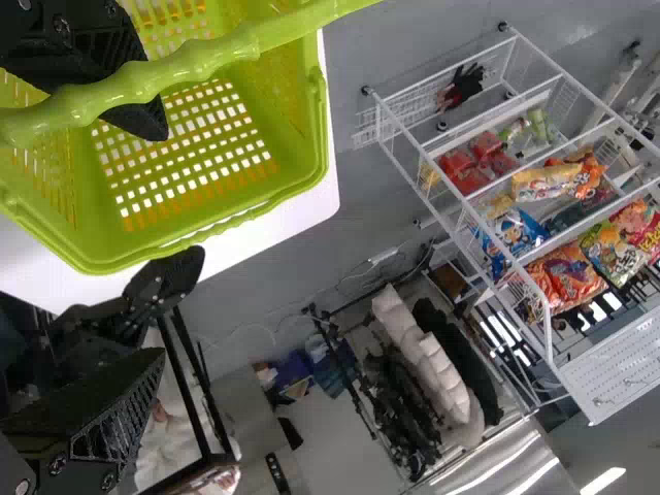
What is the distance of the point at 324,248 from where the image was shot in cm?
275.2

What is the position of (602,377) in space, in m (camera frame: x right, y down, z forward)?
(0.920, 0.453, 1.349)

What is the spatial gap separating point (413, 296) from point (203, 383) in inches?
95.96

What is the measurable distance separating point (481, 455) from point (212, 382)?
2.37 metres

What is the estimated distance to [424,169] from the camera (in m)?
1.61

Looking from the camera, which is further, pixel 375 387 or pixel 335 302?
pixel 335 302

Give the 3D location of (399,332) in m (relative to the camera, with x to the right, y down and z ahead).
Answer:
(0.559, 0.708, 3.223)

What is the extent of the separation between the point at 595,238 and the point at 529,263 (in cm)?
26.8

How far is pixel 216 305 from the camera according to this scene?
2718 millimetres

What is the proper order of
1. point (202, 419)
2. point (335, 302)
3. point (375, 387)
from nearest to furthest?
1. point (202, 419)
2. point (375, 387)
3. point (335, 302)

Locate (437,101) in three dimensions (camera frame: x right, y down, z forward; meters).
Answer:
(0.472, -0.618, 1.757)

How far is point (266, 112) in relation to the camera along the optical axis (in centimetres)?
45.1

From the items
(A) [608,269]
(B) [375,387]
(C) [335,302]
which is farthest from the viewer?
(C) [335,302]

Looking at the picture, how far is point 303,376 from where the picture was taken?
4.10 meters

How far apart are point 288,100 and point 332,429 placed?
15.105ft

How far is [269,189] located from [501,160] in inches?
56.40

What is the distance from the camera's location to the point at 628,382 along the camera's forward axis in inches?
52.65

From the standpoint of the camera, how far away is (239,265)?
2477 mm

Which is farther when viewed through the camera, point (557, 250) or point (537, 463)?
point (537, 463)

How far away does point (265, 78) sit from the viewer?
41.5cm

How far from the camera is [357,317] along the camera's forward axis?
3.86 m

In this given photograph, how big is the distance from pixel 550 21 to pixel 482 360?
7.876 ft
